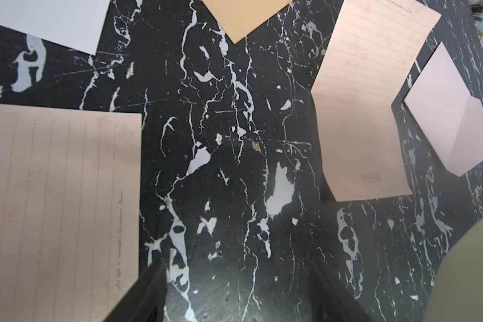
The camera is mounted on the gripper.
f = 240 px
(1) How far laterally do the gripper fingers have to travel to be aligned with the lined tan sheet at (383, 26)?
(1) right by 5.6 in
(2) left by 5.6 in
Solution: (1)
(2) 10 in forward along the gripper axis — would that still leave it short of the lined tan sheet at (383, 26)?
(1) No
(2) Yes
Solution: (1)
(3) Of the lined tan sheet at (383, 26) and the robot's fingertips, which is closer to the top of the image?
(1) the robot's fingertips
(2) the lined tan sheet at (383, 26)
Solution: (2)
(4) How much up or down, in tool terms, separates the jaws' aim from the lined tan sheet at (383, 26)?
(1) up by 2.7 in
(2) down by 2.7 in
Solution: (1)
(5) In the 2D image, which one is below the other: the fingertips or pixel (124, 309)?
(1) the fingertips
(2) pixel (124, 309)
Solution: (2)
